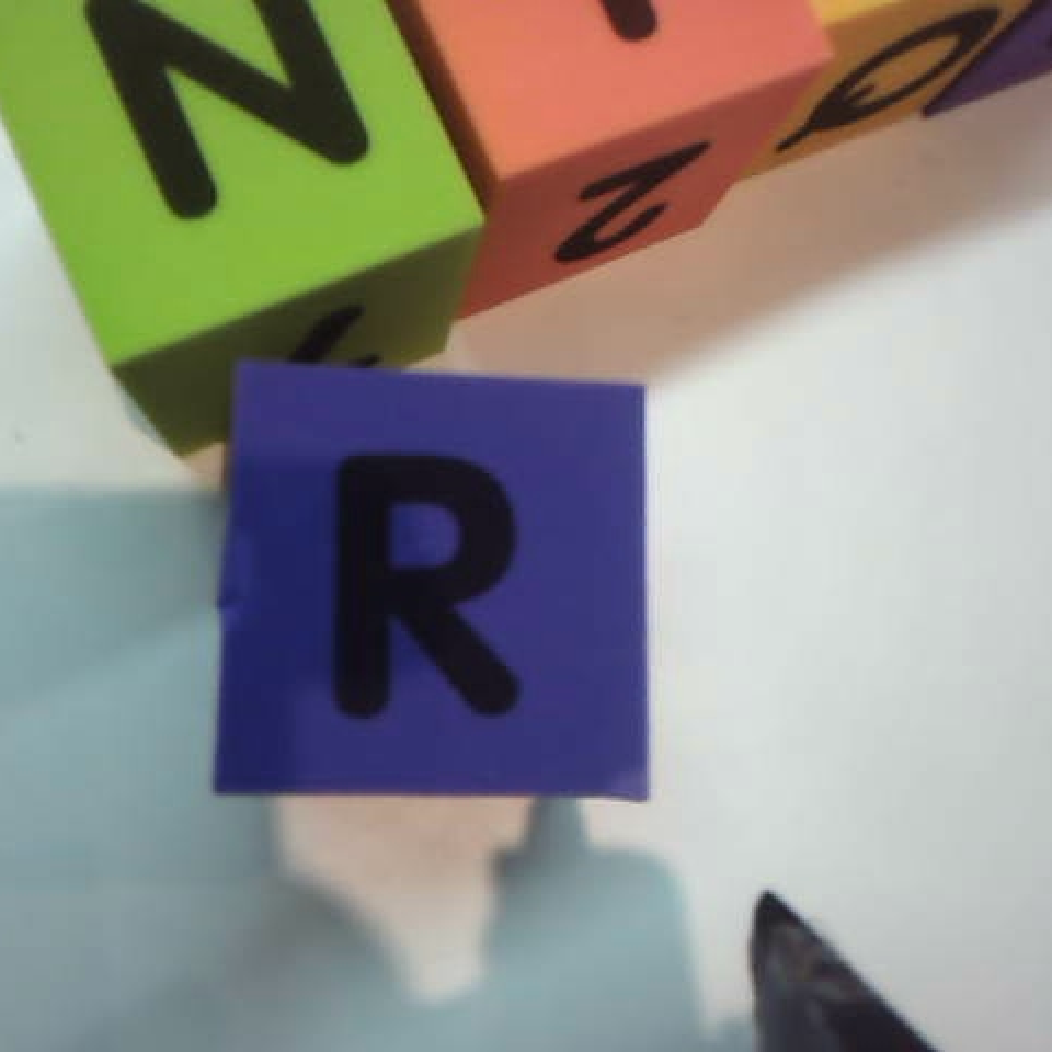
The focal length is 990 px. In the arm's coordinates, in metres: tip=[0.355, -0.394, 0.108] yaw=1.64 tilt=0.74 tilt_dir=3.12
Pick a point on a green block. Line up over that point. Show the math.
Green block: at (244, 169)
Going straight down, the gripper lands at: (358, 856)
Offset right in the image ≈ -0.017 m
Offset up in the image ≈ 0.086 m
Image right, in the arm's axes = (cos(yaw), sin(yaw)) = (cos(1.64), sin(1.64)) = (-0.069, 0.998)
Image up, in the arm's axes = (-sin(yaw), cos(yaw)) = (-0.998, -0.069)
Move = offset right · image right + offset up · image up = -0.017 · (-0.069, 0.998) + 0.086 · (-0.998, -0.069) = (-0.085, -0.023) m
Goal = tip + move = (0.355, -0.394) + (-0.085, -0.023) = (0.270, -0.417) m
Distance to move = √((-0.085)² + (-0.023)²) = 0.088 m
Lined up already (within 0.02 m)? 0.088 ≥ 0.02, so no
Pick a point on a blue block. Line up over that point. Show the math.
Blue block: at (432, 570)
Going straight down, the gripper lands at: (358, 856)
Offset right in the image ≈ 0.008 m
Offset up in the image ≈ 0.038 m
Image right, in the arm's axes = (cos(yaw), sin(yaw)) = (cos(1.64), sin(1.64)) = (-0.069, 0.998)
Image up, in the arm's axes = (-sin(yaw), cos(yaw)) = (-0.998, -0.069)
Move = offset right · image right + offset up · image up = 0.008 · (-0.069, 0.998) + 0.038 · (-0.998, -0.069) = (-0.038, 0.005) m
Goal = tip + move = (0.355, -0.394) + (-0.038, 0.005) = (0.317, -0.389) m
Distance to move = √((-0.038)² + 0.005²) = 0.038 m
Lined up already (within 0.02 m)? 0.038 ≥ 0.02, so no
